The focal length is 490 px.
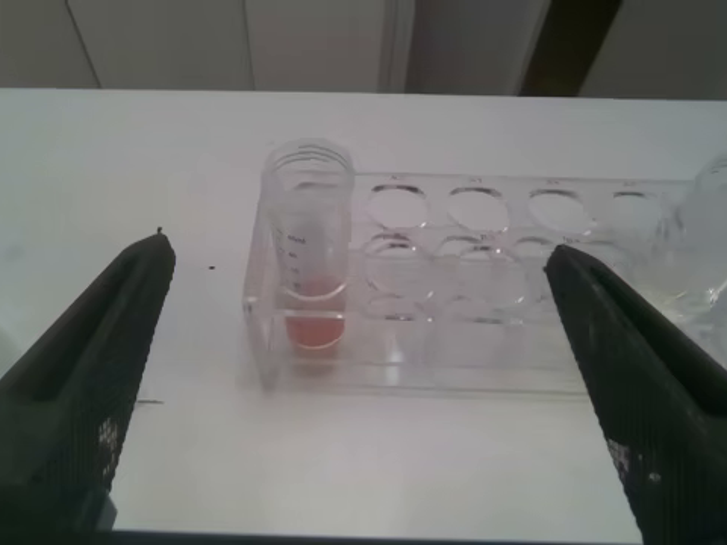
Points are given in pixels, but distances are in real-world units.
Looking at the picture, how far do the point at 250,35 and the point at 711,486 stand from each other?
1.112m

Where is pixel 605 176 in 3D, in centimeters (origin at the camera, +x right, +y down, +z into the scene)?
(16.2, -6.5, 34.6)

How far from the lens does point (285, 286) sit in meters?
0.209

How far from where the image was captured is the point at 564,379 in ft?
0.822

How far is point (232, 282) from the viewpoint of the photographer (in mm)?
269

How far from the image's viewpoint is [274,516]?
202mm

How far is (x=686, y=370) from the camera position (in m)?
0.087

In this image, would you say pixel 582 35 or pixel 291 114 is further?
pixel 582 35

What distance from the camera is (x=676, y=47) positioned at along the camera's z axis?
126.6cm

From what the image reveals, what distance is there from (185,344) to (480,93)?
980mm

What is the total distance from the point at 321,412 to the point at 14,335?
166 mm

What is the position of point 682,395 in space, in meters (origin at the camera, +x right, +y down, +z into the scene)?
(0.050, 0.019, 0.081)

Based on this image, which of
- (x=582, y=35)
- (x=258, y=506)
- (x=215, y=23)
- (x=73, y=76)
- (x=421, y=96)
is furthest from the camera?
(x=582, y=35)

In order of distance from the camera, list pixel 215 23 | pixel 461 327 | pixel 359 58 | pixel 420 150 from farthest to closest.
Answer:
pixel 215 23 → pixel 359 58 → pixel 420 150 → pixel 461 327

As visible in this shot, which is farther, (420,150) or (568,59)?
(568,59)

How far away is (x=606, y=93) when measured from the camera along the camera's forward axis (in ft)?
4.550

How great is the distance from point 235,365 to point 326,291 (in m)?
0.069

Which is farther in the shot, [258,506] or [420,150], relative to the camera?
[420,150]

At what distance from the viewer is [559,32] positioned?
1583mm

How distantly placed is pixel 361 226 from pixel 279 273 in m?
0.096

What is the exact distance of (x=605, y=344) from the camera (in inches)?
3.94

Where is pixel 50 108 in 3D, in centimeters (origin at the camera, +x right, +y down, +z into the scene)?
(-23.3, -12.3, 34.6)

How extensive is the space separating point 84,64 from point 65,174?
1.025 m
